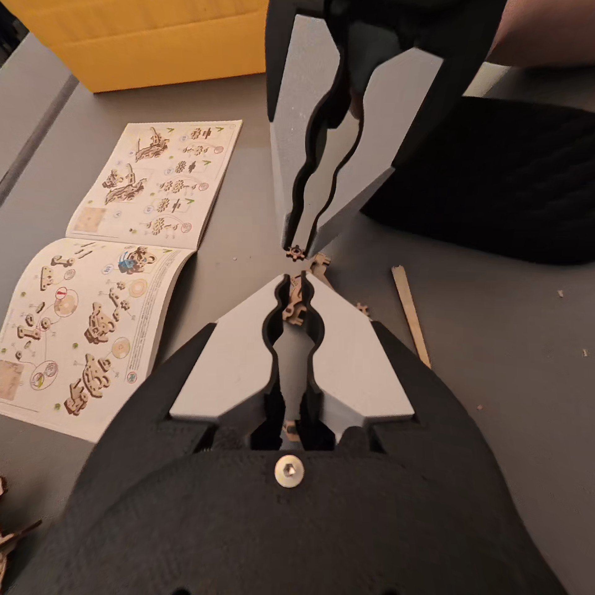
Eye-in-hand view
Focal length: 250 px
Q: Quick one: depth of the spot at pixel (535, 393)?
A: ~142mm
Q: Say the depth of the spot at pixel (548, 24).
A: ~183mm
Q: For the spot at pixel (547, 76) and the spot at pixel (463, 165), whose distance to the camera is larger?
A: The spot at pixel (547, 76)
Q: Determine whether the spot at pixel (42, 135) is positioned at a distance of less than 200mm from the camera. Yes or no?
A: No
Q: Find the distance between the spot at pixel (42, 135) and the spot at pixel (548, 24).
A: ~513mm
